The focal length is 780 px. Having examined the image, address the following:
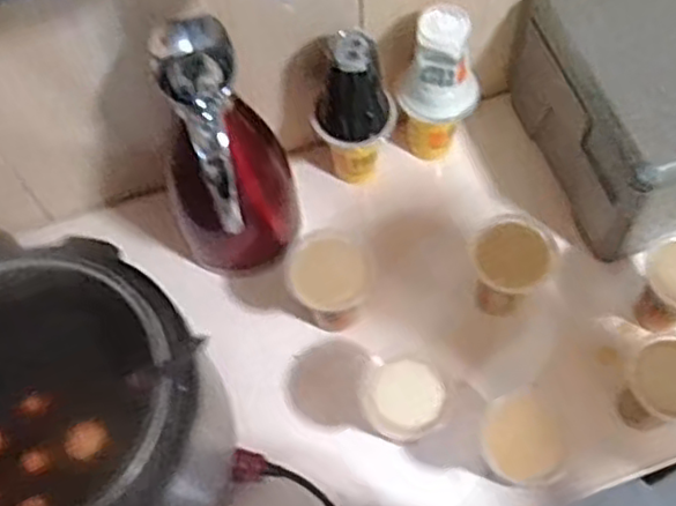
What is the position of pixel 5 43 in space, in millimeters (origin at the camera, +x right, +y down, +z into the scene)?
(-299, -189, 723)

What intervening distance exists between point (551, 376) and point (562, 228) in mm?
242

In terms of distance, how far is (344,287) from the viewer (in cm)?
82.5

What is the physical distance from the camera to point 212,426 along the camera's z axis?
0.784 metres

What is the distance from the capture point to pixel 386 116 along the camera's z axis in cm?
87.1

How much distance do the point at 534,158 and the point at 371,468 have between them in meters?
0.465

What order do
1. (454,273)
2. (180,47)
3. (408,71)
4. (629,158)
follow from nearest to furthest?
(180,47)
(629,158)
(408,71)
(454,273)

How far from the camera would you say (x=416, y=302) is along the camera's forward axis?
95.4cm

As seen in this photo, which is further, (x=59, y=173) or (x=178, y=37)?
(x=59, y=173)

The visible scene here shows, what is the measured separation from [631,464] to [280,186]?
0.486 meters

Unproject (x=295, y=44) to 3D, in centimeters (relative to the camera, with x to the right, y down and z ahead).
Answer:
(-4.5, -22.5, 84.6)

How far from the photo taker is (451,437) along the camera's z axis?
31.39 inches

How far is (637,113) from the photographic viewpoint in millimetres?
777

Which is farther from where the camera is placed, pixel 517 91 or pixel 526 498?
pixel 517 91

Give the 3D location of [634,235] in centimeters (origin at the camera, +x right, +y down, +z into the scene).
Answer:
(33.6, -2.0, 85.5)

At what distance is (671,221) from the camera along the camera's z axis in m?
0.838

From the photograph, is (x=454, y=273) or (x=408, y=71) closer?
(x=408, y=71)

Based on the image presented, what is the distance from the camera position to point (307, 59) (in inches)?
32.40

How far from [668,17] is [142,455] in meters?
0.774

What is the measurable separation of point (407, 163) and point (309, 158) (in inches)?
4.99

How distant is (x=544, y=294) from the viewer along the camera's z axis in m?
0.896

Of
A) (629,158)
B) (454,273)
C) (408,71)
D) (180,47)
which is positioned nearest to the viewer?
(180,47)

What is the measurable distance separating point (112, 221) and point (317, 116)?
282mm
